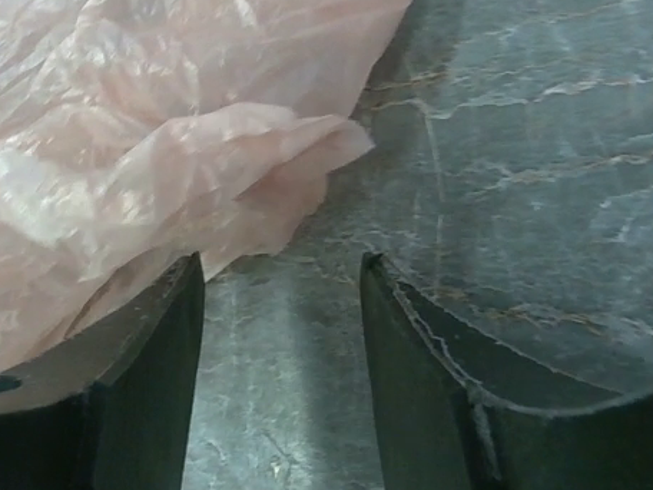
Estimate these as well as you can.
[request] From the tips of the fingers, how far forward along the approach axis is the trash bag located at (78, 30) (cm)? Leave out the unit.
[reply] 6.0
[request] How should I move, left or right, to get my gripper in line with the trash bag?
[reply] left
